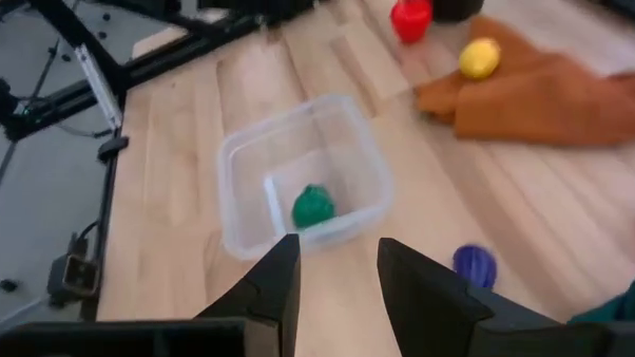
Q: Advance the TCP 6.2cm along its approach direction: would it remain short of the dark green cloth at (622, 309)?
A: yes
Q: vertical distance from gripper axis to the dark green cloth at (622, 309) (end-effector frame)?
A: About 10cm down.
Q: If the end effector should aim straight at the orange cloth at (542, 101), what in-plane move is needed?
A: 23cm right and 2cm up, roughly.
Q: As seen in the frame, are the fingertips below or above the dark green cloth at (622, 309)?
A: In the frame, the fingertips are above the dark green cloth at (622, 309).
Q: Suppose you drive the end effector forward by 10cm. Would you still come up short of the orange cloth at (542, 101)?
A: yes
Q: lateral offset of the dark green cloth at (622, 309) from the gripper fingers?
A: My estimate is 21cm right.
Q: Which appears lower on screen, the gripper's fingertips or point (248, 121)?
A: In the photo, the gripper's fingertips appear lower than point (248, 121).
